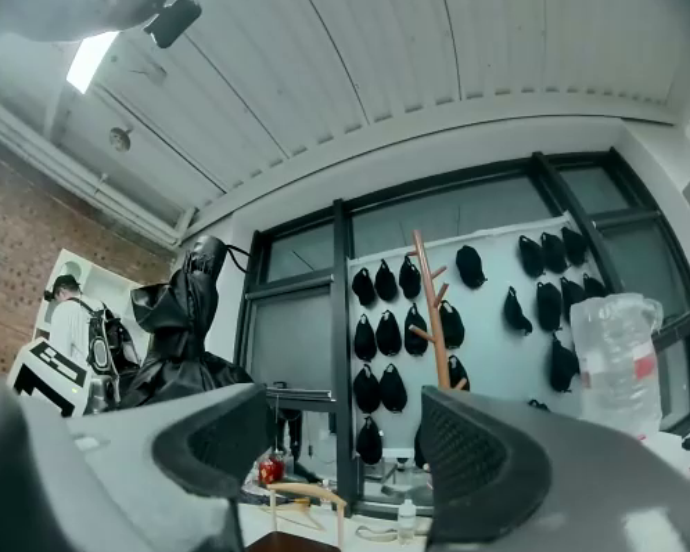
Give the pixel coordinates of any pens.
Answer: Not visible
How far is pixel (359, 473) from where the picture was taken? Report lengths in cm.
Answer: 88
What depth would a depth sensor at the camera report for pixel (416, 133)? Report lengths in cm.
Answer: 127
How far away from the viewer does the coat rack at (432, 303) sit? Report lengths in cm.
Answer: 62
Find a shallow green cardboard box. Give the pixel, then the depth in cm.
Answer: Not in frame
